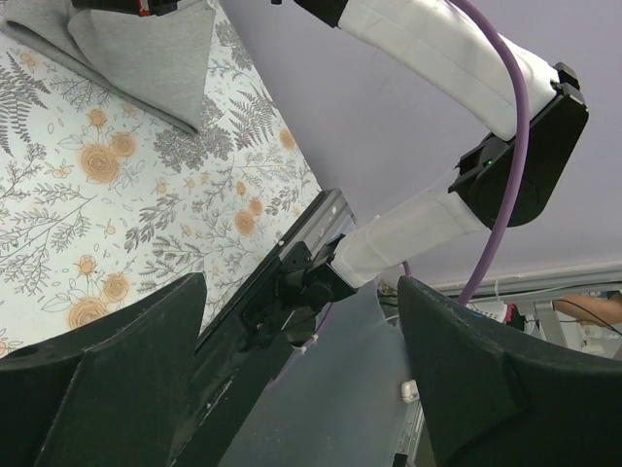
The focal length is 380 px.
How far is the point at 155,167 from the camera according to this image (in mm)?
484

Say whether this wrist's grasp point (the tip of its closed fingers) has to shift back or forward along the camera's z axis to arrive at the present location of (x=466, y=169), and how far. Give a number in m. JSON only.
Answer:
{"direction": "forward", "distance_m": 0.243}

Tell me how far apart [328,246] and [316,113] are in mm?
316

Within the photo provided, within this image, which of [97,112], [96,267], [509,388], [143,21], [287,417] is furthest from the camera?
[287,417]

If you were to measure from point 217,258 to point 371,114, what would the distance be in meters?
0.384

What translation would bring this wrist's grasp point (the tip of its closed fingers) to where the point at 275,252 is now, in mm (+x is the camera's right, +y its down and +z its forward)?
(-44, 7, 479)

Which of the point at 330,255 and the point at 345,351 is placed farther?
the point at 345,351

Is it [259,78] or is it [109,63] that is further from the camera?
[259,78]

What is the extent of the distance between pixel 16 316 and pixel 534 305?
0.800 m

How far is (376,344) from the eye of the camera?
81.7 cm

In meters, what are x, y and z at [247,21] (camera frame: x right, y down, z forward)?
(-0.102, -0.390, 0.687)

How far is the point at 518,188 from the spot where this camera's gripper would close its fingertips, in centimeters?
25.1

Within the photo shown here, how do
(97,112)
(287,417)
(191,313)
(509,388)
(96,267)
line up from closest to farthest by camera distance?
(509,388) → (191,313) → (96,267) → (97,112) → (287,417)

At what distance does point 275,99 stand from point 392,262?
442 mm

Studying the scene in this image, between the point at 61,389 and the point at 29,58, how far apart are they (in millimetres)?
465

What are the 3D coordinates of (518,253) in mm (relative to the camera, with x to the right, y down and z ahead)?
(404, 31, 710)

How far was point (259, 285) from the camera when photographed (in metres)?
0.576

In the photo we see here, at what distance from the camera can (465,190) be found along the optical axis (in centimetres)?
36.2

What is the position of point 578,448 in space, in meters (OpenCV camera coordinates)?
(0.040, 0.031, 0.055)

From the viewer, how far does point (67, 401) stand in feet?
0.209

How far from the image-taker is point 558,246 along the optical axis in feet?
2.201

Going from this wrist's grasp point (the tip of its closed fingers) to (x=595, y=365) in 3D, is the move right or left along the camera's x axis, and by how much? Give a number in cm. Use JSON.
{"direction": "right", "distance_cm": 4.9}

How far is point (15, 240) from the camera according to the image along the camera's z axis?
0.351 metres

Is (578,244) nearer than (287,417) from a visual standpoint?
No

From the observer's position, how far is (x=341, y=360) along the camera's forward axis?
0.710m

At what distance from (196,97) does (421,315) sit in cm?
51.1

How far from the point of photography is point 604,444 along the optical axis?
0.168ft
